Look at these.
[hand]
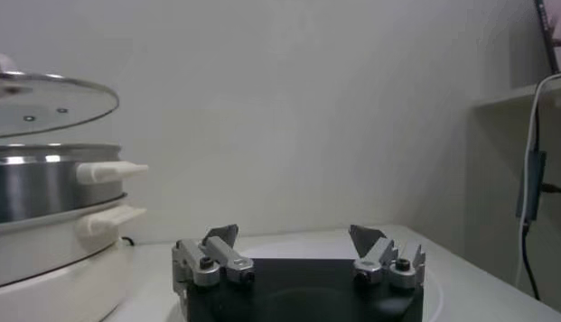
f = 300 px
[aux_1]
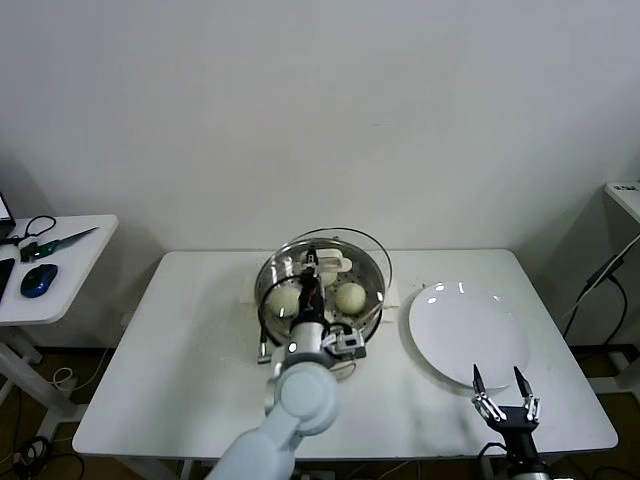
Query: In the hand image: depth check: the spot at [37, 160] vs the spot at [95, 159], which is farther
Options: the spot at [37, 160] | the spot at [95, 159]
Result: the spot at [95, 159]
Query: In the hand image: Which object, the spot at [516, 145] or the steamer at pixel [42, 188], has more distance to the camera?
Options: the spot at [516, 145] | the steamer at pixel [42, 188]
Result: the spot at [516, 145]
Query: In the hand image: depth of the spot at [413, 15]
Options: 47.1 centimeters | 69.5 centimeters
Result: 69.5 centimeters
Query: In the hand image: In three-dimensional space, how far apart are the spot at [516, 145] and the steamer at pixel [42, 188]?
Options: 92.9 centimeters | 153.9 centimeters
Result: 92.9 centimeters
